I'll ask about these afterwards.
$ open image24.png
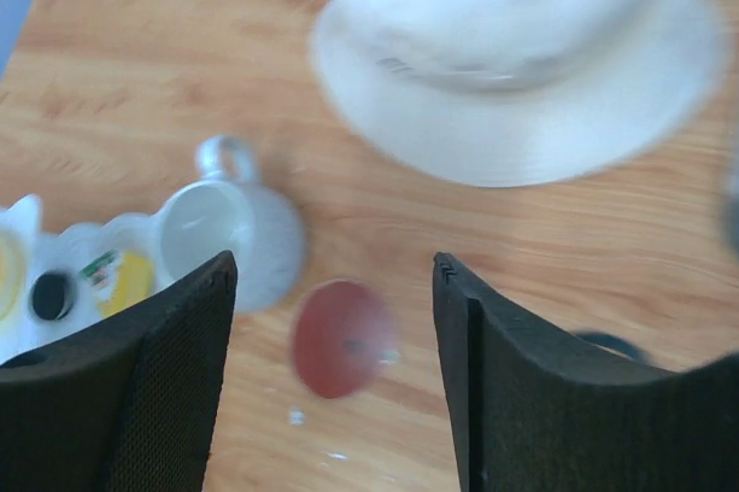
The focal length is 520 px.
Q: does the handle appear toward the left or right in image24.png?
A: left
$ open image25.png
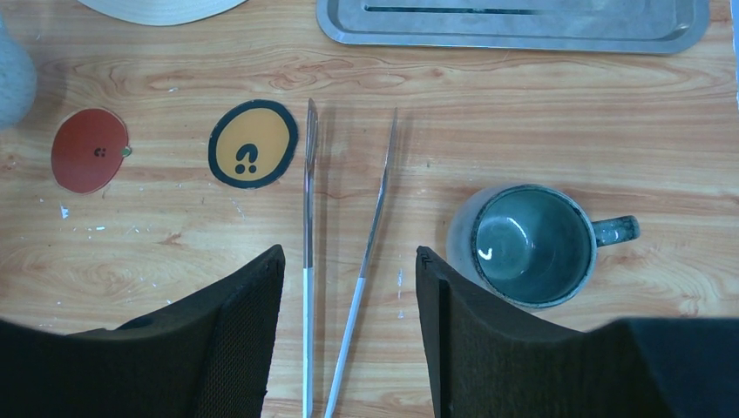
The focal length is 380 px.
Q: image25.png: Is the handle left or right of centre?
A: right
